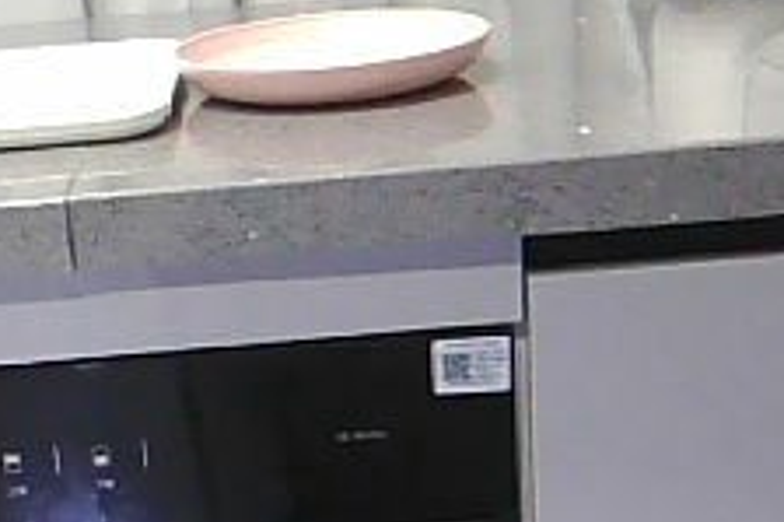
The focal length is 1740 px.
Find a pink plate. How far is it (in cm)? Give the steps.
Location: (285, 78)
Endpoints: (184, 70), (480, 45)
Apparent size = √((480 − 184)² + (70 − 45)²) = 297 px
Actual size ≈ 17.4 cm
Distance = focal length × actual size / apparent size = 1740 × 17.4 / 297 = 101.9 cm
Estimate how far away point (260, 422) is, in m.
0.920
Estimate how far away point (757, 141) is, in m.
0.846
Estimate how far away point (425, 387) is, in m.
0.911
